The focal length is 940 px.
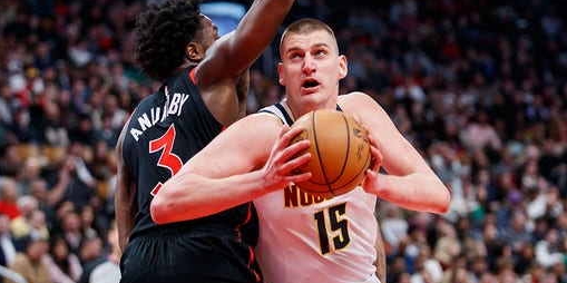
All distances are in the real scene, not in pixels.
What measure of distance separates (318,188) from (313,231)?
65 centimetres

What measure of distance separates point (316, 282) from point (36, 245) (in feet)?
19.7

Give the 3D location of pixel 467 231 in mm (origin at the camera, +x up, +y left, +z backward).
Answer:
(-1337, -2739, -14122)

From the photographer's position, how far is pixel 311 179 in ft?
10.8

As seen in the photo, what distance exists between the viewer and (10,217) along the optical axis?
10.1 meters

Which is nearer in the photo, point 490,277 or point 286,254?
point 286,254

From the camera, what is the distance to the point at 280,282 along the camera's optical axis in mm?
4010

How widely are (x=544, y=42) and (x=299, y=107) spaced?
20.0 metres

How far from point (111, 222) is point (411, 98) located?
8.35m

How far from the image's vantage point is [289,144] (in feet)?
10.6

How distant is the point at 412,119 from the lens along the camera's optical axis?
1728 centimetres

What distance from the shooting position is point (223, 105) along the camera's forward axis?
3954 millimetres

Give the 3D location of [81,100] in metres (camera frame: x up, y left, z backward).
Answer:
(0.56, 2.77, -12.92)

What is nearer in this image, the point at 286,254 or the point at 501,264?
the point at 286,254

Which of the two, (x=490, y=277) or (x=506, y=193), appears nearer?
(x=490, y=277)

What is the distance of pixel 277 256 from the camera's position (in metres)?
4.00

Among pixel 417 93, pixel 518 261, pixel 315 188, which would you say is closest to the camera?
pixel 315 188

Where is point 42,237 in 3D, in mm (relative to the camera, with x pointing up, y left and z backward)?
(-998, 2491, -9721)

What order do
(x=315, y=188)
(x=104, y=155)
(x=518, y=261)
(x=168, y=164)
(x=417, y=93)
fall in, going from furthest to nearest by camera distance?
(x=417, y=93)
(x=518, y=261)
(x=104, y=155)
(x=168, y=164)
(x=315, y=188)

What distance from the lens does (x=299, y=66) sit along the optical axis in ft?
12.9

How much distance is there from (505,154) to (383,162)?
13.9m

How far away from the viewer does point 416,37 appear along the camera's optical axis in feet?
68.6

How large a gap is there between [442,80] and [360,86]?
106 inches
